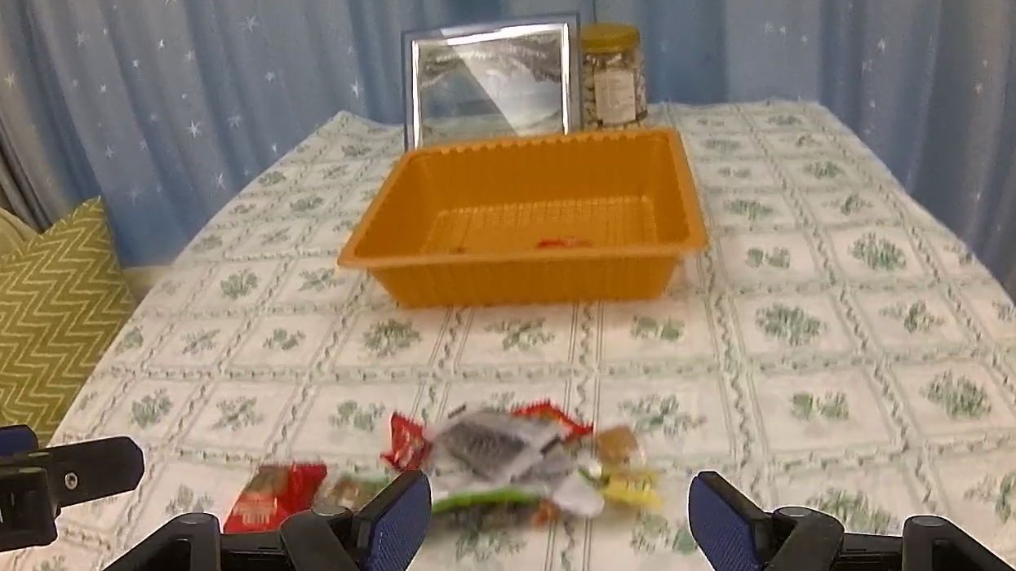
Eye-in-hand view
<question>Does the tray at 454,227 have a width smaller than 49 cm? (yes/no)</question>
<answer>Yes</answer>
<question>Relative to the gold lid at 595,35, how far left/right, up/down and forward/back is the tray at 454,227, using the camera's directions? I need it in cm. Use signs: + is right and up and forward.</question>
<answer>[-14.5, -25.8, -9.5]</answer>
